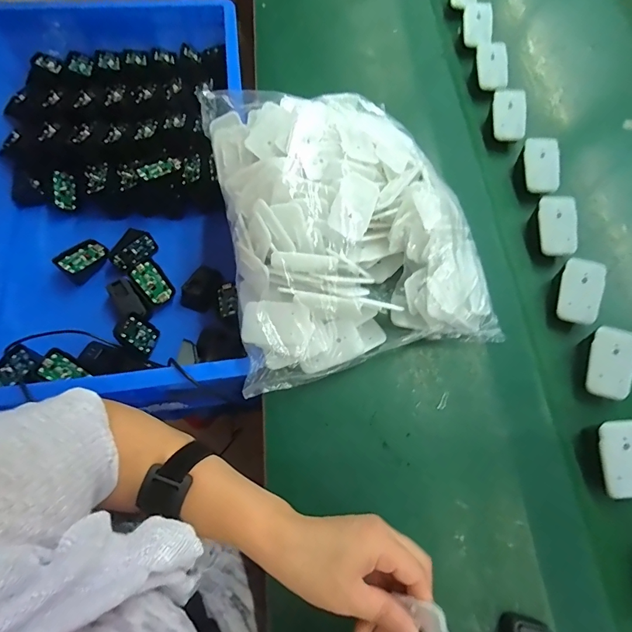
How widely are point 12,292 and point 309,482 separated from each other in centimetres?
49.8

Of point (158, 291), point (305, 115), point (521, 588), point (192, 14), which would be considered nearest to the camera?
point (521, 588)

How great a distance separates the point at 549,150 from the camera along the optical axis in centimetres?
50.7

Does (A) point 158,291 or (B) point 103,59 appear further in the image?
(B) point 103,59

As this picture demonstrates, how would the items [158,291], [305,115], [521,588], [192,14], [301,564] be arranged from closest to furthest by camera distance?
1. [301,564]
2. [521,588]
3. [305,115]
4. [158,291]
5. [192,14]

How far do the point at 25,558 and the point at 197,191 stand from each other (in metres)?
0.551

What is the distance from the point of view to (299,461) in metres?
0.401

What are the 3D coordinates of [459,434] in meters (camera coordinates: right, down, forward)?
(0.151, 0.125, 0.414)

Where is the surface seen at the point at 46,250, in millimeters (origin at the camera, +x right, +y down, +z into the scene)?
(-404, -98, 592)

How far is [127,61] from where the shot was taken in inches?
25.89

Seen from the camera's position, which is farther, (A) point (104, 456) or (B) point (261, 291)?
(B) point (261, 291)

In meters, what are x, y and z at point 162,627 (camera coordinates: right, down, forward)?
(-0.088, 0.177, 0.224)

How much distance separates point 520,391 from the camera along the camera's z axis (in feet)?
1.492

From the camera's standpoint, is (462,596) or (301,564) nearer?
(301,564)

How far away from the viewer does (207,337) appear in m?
0.572

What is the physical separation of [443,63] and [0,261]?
28.28 inches

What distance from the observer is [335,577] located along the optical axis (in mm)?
263

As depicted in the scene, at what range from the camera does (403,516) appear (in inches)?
15.54

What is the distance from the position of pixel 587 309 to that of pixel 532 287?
6.5 centimetres

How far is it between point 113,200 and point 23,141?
0.157m

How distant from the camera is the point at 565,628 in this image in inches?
19.48

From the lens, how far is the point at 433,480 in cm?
40.3

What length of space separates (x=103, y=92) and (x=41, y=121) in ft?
0.343
